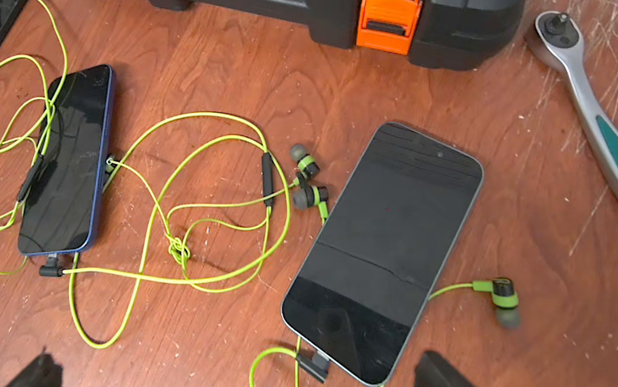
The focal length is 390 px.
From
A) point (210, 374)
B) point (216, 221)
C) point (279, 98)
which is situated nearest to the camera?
point (210, 374)

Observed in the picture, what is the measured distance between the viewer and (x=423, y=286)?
0.838ft

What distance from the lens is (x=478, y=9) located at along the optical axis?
0.766 feet

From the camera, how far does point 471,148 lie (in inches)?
11.15

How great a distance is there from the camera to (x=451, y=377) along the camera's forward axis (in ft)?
0.310

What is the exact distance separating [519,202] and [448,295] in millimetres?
70

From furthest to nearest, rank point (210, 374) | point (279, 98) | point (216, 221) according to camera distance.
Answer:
point (279, 98), point (216, 221), point (210, 374)

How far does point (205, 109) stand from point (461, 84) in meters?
0.186

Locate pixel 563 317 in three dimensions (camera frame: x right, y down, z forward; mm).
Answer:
(137, 62, 257)

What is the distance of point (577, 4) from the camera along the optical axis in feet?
1.016

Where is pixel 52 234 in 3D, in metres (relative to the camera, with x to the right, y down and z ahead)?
(-0.187, 0.028, 0.263)

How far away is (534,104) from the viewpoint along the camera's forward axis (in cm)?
29.0

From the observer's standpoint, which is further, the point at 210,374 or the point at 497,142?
the point at 497,142

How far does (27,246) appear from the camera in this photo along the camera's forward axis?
0.862 ft

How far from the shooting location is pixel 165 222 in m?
0.273

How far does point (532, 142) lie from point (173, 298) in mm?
253

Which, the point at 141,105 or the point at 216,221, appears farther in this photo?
the point at 141,105

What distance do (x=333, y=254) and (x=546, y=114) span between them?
166 millimetres

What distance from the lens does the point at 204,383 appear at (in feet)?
0.815

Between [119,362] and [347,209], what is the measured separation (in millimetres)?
175

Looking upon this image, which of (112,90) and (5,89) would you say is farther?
(5,89)

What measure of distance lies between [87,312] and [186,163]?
118mm

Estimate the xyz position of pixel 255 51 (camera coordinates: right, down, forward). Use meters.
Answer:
(-0.045, -0.107, 0.310)
